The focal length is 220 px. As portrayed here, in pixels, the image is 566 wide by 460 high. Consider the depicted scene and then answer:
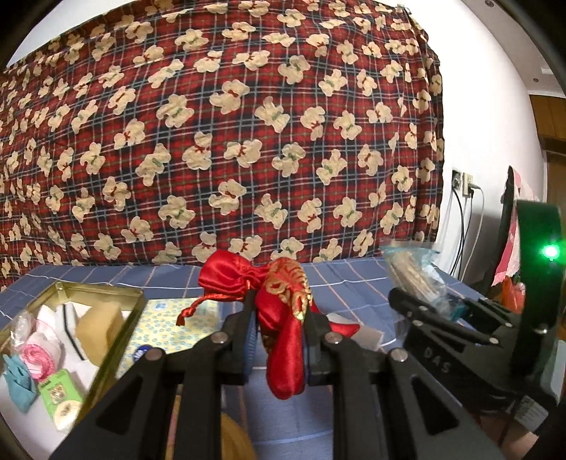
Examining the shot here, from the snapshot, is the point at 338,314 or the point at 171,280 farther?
the point at 171,280

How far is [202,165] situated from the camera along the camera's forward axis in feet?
1.27

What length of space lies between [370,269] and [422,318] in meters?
0.39

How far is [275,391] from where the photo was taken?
7.1cm

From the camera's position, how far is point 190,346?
0.16 metres

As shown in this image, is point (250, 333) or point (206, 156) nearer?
point (250, 333)

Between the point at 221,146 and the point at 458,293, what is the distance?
0.59 m

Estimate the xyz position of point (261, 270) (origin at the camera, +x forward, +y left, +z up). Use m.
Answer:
(0.126, 0.009, -0.017)

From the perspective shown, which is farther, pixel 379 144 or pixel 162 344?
pixel 379 144

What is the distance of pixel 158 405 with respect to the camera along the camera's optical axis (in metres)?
0.04

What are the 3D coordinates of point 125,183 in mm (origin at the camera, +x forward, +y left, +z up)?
(351, 309, 120)

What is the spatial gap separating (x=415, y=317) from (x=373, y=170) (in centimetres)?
43.8

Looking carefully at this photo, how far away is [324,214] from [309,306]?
0.41 meters

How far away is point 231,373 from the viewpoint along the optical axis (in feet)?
0.21

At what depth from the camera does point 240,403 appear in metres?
0.16

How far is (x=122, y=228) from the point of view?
15.04 inches

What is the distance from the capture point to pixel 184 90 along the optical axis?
31.9cm
